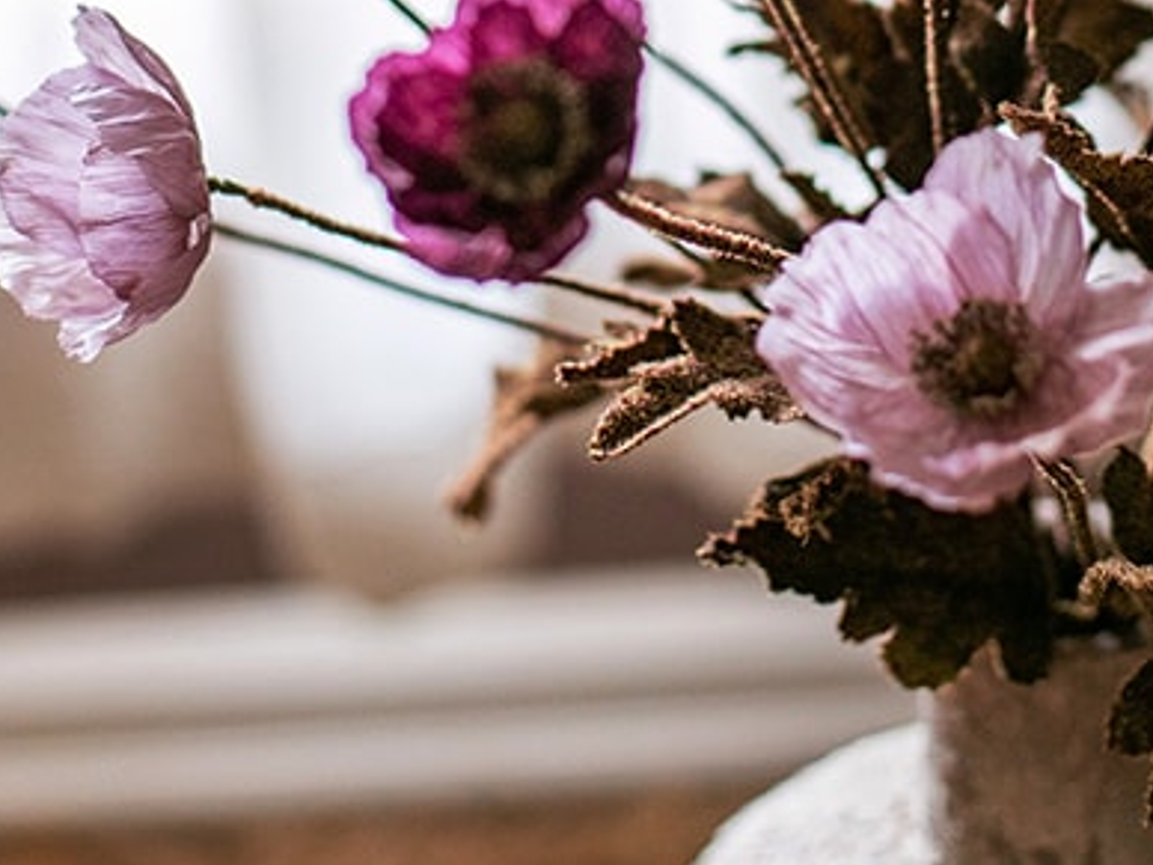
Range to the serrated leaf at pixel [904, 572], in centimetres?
About 92.7 cm
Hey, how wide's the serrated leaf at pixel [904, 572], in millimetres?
About 41 mm
